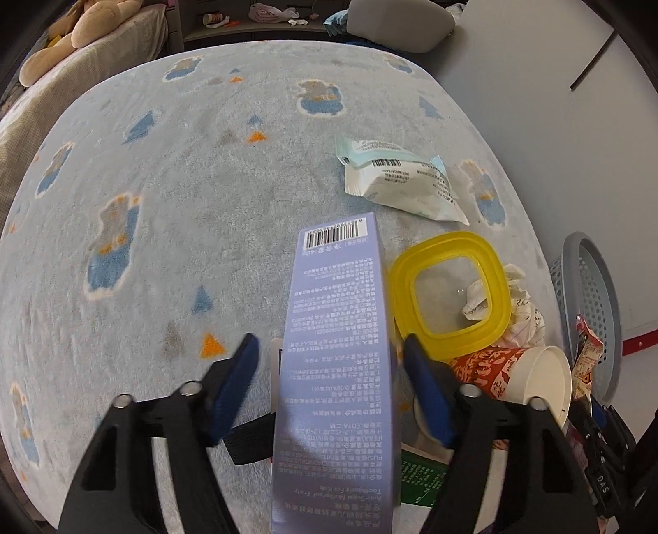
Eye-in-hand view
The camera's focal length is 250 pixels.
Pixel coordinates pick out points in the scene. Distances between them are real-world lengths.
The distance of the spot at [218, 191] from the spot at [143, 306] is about 9.7 cm.
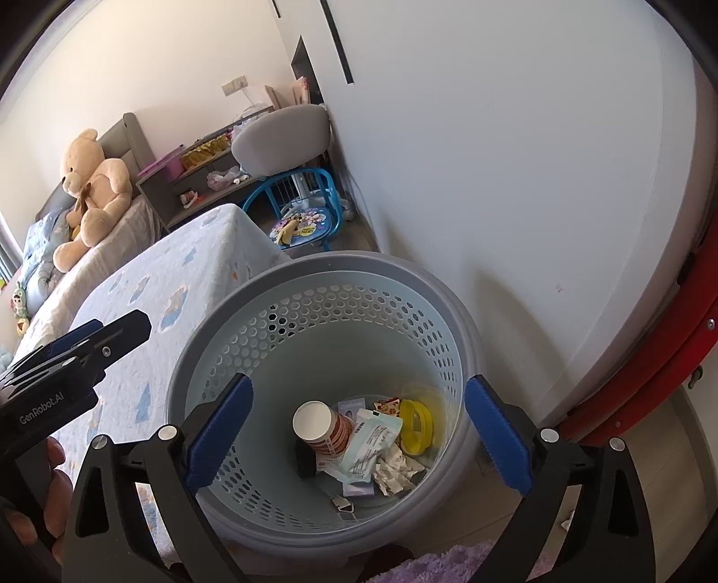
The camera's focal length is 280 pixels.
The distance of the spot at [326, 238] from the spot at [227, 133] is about 121.4 cm.
